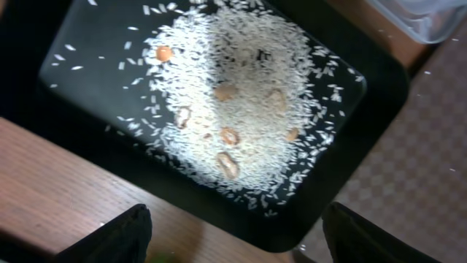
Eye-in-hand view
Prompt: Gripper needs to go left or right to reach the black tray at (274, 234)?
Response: right

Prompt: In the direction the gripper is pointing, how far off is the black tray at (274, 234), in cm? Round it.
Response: 9

